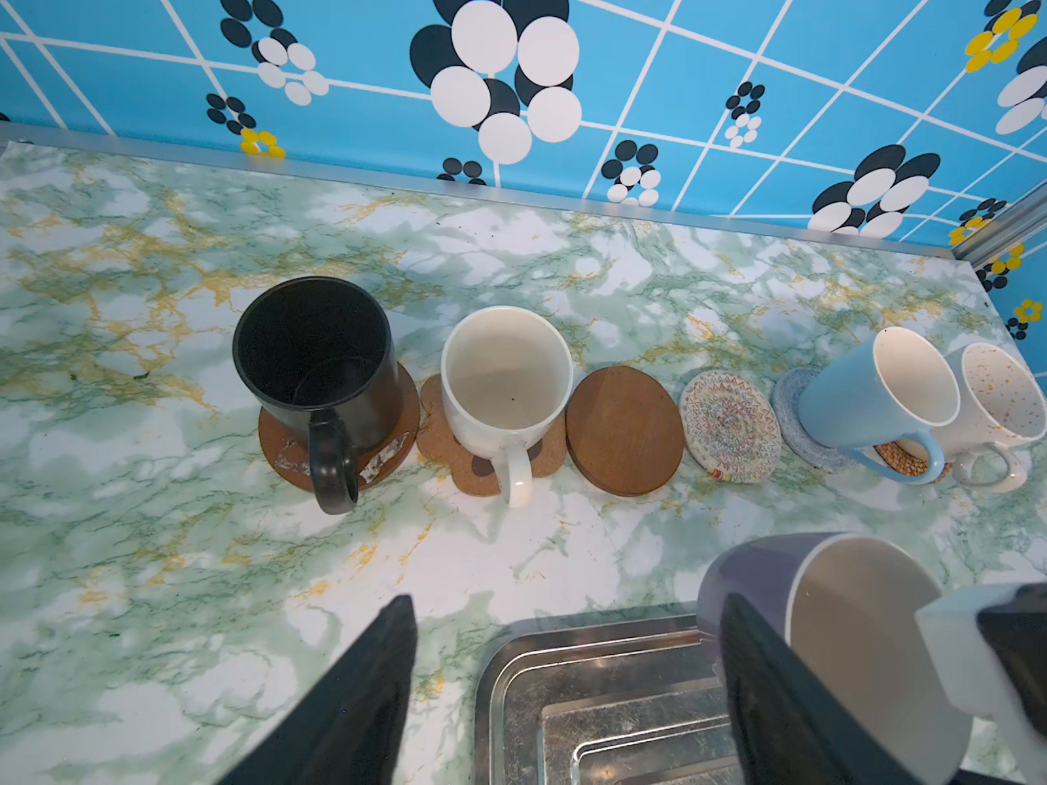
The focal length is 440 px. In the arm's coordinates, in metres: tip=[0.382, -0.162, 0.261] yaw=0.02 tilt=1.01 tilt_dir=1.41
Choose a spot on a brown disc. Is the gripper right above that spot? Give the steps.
Brown disc: pixel (623, 423)
Where the gripper would land: (464, 627)
Gap right in the picture ~ 0.124 m
Gap up in the picture ~ 0.149 m
Picture right, in the arm's axes = (cos(yaw), sin(yaw)) = (cos(0.02), sin(0.02)) = (1.000, 0.020)
Picture up, in the arm's axes = (-sin(yaw), cos(yaw)) = (-0.020, 1.000)
Move = gap right * picture right + gap up * picture up = 0.124 * (1.000, 0.020) + 0.149 * (-0.020, 1.000) = (0.121, 0.151) m
Target = tip + move = (0.382, -0.162) + (0.121, 0.151) = (0.503, -0.011) m
Distance to move = sqrt(0.121**2 + 0.151**2) = 0.193 m
Lined up (within 0.02 m)? 0.193 >= 0.02, so no
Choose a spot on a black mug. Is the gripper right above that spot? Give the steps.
Black mug: pixel (313, 345)
Where the gripper would land: (464, 627)
Gap right in the picture ~ -0.126 m
Gap up in the picture ~ 0.164 m
Picture right, in the arm's axes = (cos(yaw), sin(yaw)) = (cos(0.02), sin(0.02)) = (1.000, 0.020)
Picture up, in the arm's axes = (-sin(yaw), cos(yaw)) = (-0.020, 1.000)
Move = gap right * picture right + gap up * picture up = -0.126 * (1.000, 0.020) + 0.164 * (-0.020, 1.000) = (-0.129, 0.161) m
Target = tip + move = (0.382, -0.162) + (-0.129, 0.161) = (0.253, -0.001) m
Distance to move = sqrt((-0.129)**2 + 0.161**2) = 0.206 m
Lined up (within 0.02 m)? 0.206 >= 0.02, so no
